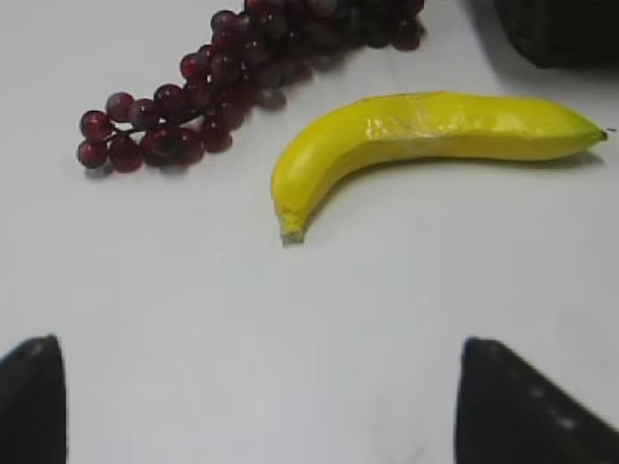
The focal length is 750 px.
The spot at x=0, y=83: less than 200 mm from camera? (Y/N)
N
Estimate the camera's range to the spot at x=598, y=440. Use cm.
9.2 cm
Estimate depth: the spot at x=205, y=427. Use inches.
13.3 in
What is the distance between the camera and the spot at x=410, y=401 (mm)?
344 mm
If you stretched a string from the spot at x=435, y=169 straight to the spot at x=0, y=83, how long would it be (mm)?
281 mm
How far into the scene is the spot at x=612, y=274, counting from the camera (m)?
0.380 m
